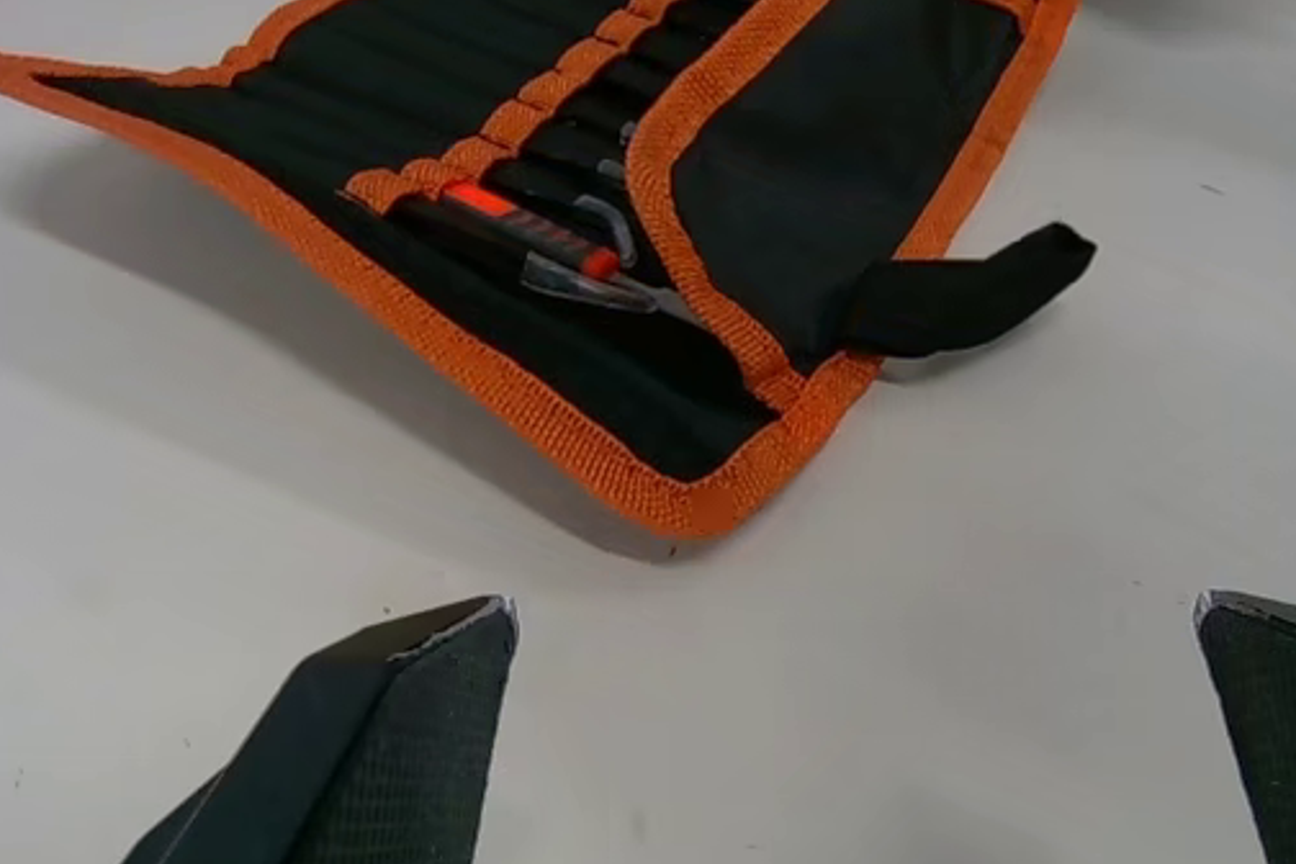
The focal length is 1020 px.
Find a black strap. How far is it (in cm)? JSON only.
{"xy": [914, 309], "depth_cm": 18.6}
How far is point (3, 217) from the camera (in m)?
0.209
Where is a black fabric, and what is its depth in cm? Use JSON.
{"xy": [811, 176], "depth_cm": 20.7}
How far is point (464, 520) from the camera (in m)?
0.175
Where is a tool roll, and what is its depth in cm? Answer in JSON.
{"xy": [651, 168], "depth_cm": 19.4}
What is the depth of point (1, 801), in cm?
13.7
